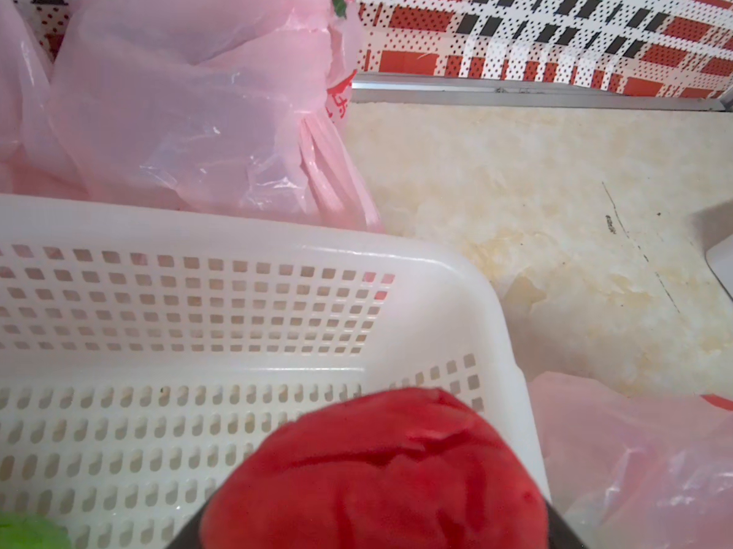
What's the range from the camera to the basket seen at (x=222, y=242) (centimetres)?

18.4

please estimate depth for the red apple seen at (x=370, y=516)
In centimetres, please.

6.5

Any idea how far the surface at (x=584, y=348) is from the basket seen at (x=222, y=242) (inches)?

12.2

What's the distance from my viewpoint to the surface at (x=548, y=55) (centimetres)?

47.5

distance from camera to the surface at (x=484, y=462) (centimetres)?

7.3

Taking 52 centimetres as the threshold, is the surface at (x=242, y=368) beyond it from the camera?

No.

